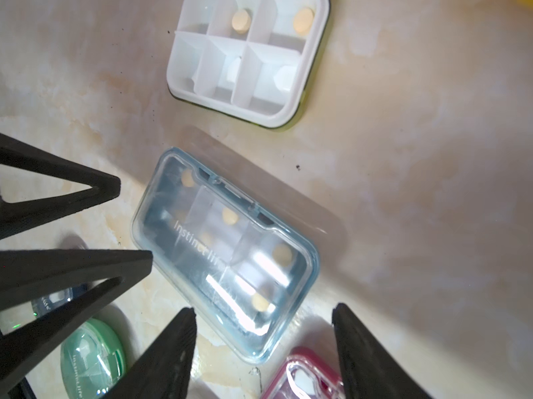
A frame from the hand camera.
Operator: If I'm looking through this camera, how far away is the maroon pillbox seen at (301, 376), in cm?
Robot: 11.1cm
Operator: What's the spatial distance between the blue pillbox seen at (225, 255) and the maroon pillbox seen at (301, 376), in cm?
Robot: 7.4cm
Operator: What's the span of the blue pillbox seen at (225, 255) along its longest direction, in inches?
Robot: 5.0in
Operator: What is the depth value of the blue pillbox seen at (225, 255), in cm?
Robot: 14.8cm
